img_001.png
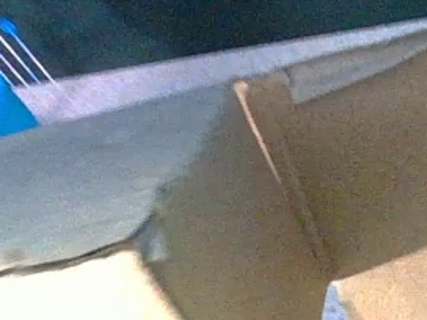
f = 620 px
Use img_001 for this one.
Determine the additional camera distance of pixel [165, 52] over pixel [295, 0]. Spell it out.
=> Eight centimetres
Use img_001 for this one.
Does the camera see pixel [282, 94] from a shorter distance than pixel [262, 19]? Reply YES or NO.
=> YES
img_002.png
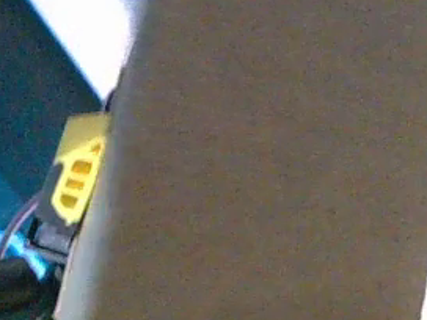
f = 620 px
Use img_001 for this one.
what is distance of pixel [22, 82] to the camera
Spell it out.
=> Sixty-eight centimetres
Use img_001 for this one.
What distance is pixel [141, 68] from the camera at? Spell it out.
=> Sixty-two centimetres
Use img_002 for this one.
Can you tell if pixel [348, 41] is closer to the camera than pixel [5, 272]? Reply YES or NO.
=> YES
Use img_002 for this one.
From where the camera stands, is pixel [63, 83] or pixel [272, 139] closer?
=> Pixel [272, 139]
